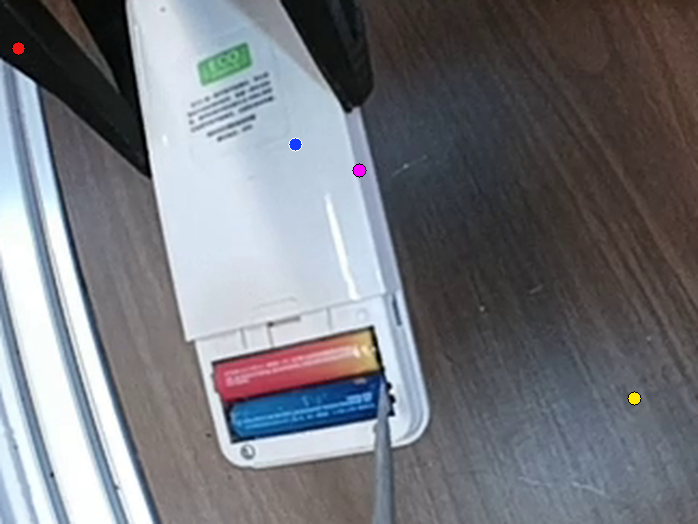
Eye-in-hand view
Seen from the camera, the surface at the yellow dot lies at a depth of twenty-nine centimetres.
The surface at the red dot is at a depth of sixteen centimetres.
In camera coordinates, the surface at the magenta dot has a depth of seventeen centimetres.
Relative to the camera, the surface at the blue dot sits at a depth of seventeen centimetres.
